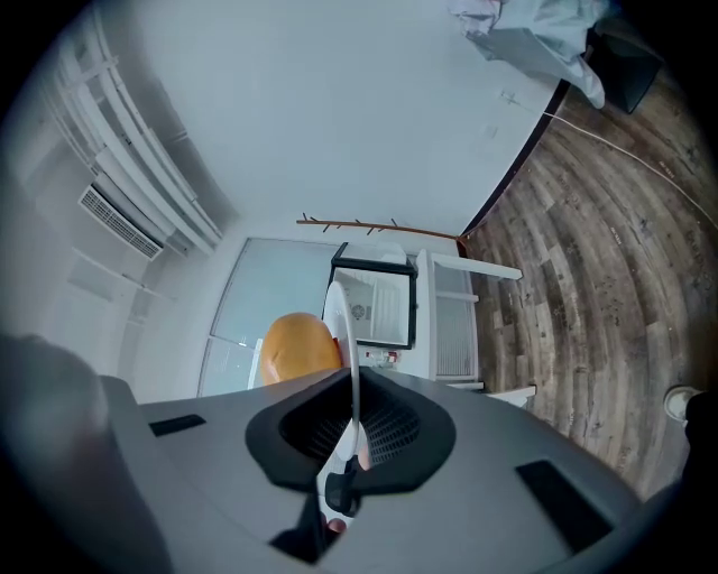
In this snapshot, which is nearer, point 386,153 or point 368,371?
point 368,371

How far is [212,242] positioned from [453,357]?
2596mm

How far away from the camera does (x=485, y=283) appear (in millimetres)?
1267

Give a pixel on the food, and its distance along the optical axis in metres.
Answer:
(298,348), 0.113 metres

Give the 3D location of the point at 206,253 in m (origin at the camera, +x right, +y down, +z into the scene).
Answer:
(-1.560, -0.311, 1.399)

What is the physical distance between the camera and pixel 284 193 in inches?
52.55

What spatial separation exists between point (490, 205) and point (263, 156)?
1.916m

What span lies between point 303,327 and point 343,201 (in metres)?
1.466

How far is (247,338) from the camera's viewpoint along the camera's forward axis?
1.205 metres

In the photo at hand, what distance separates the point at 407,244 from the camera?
1.592 meters

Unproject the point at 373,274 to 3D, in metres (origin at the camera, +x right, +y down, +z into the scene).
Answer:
(0.086, -0.054, 0.931)

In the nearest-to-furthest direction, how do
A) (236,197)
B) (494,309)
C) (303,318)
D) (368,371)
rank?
(368,371) → (303,318) → (494,309) → (236,197)

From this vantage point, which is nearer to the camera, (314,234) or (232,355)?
(232,355)

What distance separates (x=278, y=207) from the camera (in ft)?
4.919

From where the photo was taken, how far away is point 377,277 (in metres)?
0.965

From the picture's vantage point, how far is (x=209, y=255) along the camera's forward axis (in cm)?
143.4

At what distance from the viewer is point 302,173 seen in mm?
1147

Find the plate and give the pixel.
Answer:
[341, 325]

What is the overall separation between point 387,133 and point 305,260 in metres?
1.178
